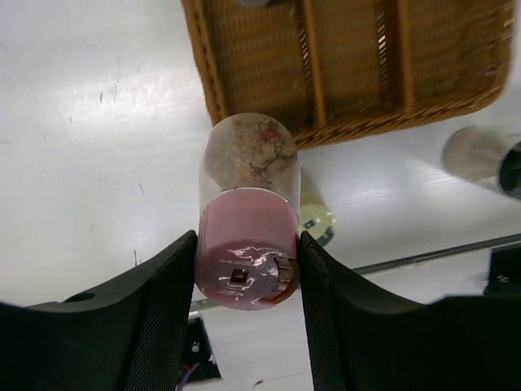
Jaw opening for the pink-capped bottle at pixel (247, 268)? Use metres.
Probably around 0.043 m.
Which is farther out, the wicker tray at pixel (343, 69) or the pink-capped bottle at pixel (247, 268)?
the wicker tray
